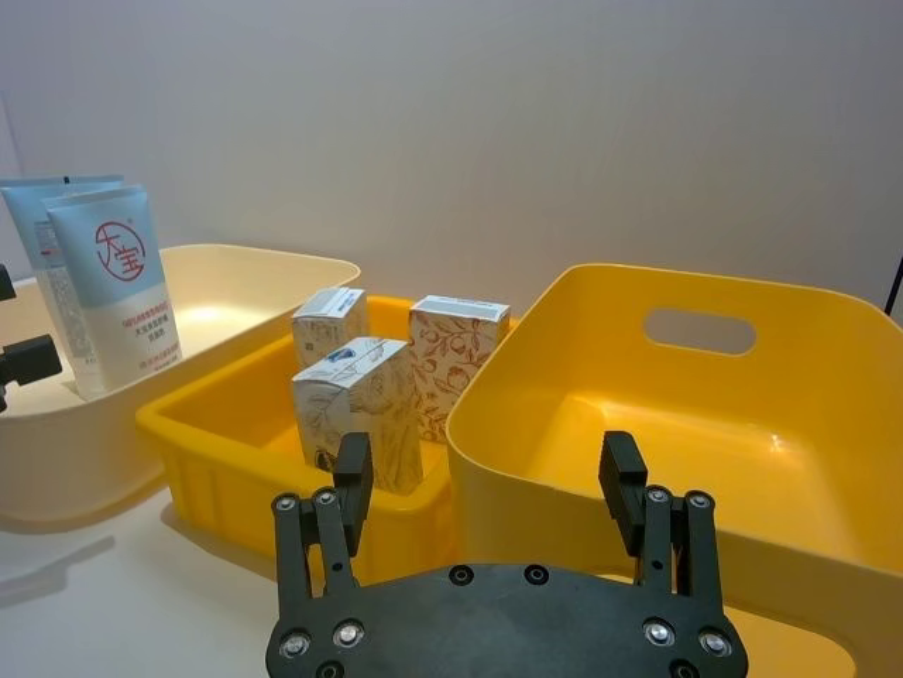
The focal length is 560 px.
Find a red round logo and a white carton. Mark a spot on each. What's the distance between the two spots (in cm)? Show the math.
Red round logo: pixel (120, 247), depth ~ 34.9 cm
White carton: pixel (359, 389), depth ~ 26.9 cm
Gap in the image plane ~ 18.5 cm
Depth gap = 34.9 - 26.9 = 8.0 cm
Straight-line distance = sqrt(gap in the image plane**2 + depth gap**2) = sqrt(18.5**2 + 8.0**2) = 20.2 cm
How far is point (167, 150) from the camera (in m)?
0.633
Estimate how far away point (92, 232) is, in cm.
32.9
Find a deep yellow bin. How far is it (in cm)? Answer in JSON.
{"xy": [785, 427], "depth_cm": 40.9}
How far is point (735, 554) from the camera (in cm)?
15.6
